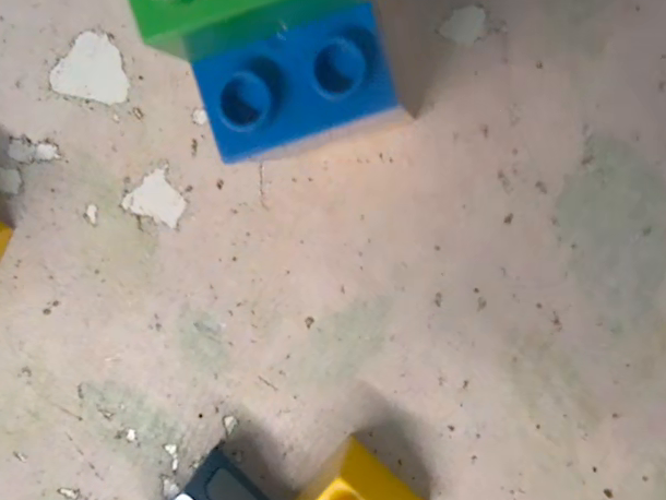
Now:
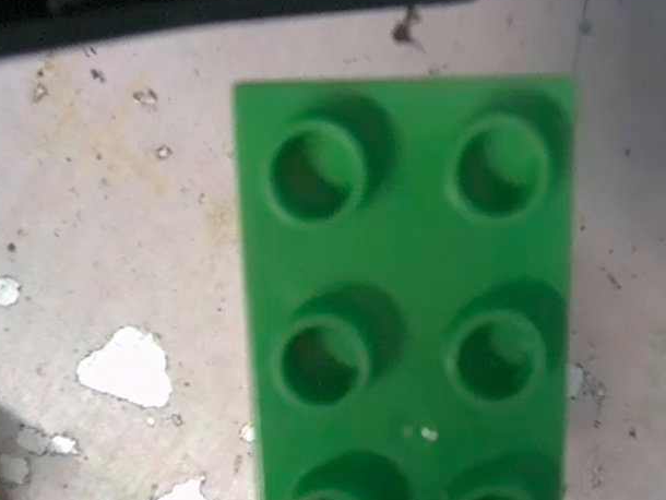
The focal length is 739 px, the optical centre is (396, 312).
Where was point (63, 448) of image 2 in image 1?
[47, 154]
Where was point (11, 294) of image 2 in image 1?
out of view
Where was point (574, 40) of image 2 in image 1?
out of view
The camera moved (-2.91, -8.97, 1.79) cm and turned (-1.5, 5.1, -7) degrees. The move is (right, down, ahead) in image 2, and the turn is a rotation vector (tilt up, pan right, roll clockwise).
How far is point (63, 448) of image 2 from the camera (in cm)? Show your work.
In image 1: (47, 154)
Lens distortion: small, but non-square pixels can throw off triangulation
Estimated depth ≈ 17.8 cm
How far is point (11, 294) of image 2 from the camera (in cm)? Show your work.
In image 1: out of view, so can't triangulate
Estimated depth ≈ 17.0 cm
